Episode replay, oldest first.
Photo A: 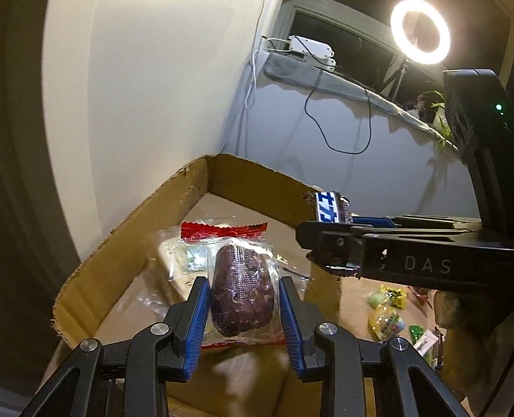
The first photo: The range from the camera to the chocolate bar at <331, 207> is 17.6 centimetres.
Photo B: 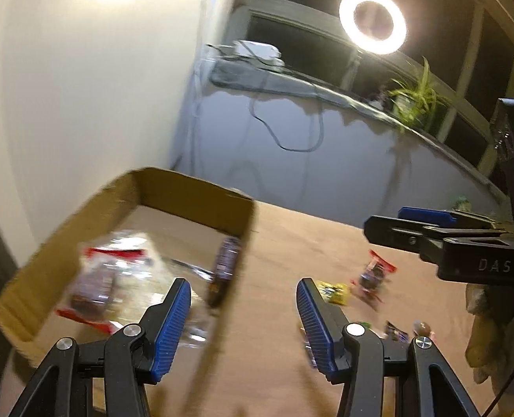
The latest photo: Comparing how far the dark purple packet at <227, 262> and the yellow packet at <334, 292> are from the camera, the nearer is the dark purple packet.
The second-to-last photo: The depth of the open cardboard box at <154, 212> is 20.3 centimetres.
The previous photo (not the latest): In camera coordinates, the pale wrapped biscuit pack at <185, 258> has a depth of 17.7 centimetres.
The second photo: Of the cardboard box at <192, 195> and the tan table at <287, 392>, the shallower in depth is the tan table.
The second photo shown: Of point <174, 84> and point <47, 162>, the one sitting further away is point <174, 84>.
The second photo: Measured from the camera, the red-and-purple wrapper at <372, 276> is 29.2 centimetres away.
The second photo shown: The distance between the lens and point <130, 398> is 4.1 centimetres.
